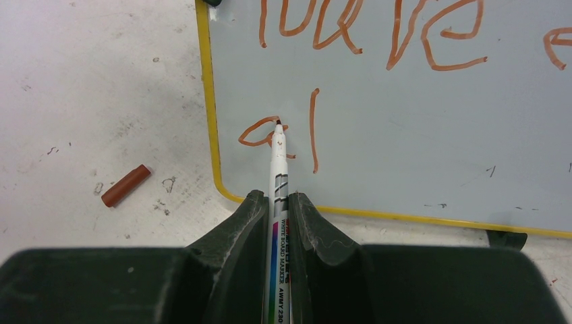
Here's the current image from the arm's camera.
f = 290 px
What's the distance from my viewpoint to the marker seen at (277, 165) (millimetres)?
154 millimeters.

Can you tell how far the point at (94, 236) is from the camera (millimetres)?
233 millimeters.

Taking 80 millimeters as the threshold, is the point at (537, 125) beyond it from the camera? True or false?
True.

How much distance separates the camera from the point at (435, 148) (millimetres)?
184 millimeters.

